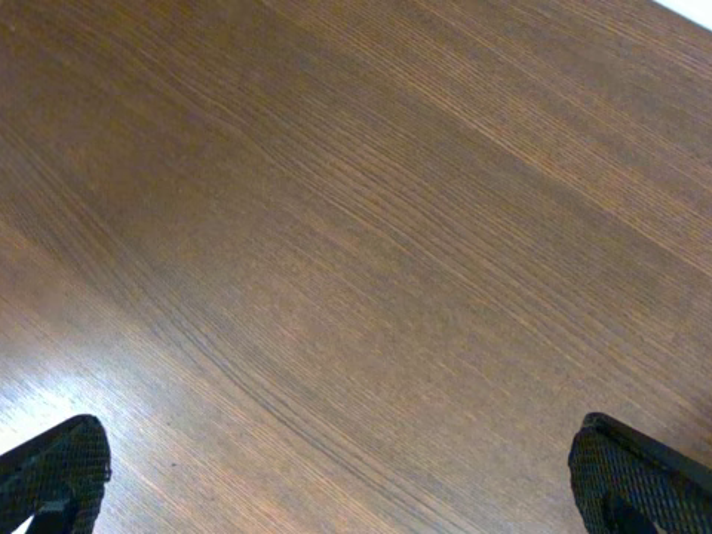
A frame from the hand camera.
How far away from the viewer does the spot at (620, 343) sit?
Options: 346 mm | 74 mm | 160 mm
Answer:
346 mm
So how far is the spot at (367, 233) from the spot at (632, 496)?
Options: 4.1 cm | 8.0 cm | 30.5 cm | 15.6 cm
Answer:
30.5 cm
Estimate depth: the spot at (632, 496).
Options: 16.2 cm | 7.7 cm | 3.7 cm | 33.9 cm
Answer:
7.7 cm
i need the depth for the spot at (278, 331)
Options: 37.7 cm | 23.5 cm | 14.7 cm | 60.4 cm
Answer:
37.7 cm
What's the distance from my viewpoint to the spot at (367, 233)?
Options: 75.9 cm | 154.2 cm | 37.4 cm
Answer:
37.4 cm
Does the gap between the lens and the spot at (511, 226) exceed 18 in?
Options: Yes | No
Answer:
No
